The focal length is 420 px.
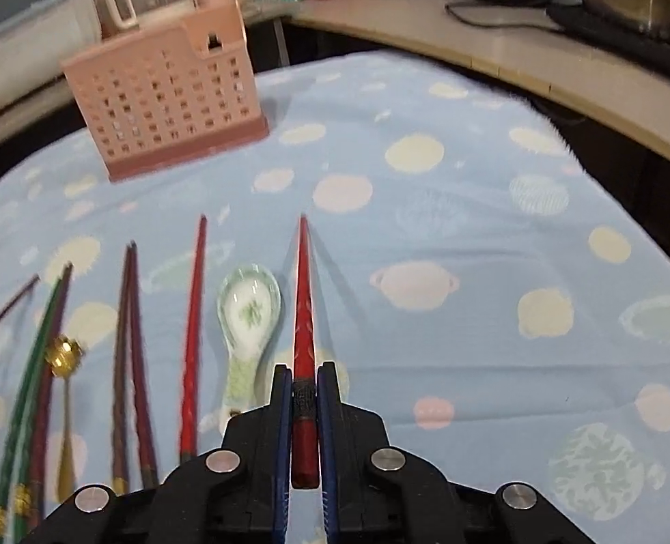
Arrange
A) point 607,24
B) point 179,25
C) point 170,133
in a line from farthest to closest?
point 607,24 → point 170,133 → point 179,25

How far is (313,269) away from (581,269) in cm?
17.8

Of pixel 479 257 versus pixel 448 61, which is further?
pixel 448 61

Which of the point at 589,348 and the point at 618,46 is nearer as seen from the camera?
the point at 589,348

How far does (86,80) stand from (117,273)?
206mm

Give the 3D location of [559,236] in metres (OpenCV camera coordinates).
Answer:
(0.158, -0.025, 0.267)

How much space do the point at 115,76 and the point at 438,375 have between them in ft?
1.243

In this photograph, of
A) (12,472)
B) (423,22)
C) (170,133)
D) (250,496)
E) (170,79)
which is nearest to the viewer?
(250,496)

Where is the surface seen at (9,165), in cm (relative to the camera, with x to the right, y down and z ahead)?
(-61.4, -20.6, 61.1)

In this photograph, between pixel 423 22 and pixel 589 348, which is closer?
pixel 589 348

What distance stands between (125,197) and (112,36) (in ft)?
2.023

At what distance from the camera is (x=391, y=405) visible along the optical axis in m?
0.200

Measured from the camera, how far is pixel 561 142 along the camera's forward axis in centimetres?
38.6

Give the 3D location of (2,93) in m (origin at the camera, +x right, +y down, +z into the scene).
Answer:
(-0.640, -0.354, 0.580)

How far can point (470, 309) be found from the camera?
235 millimetres

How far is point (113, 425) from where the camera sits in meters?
0.204

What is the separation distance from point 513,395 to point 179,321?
202 mm

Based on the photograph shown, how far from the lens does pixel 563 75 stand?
404mm

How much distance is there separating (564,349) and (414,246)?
0.388 ft

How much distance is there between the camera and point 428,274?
0.259 m

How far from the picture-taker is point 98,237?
339 millimetres

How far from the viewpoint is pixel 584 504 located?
0.147 m

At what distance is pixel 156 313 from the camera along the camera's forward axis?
0.264 meters
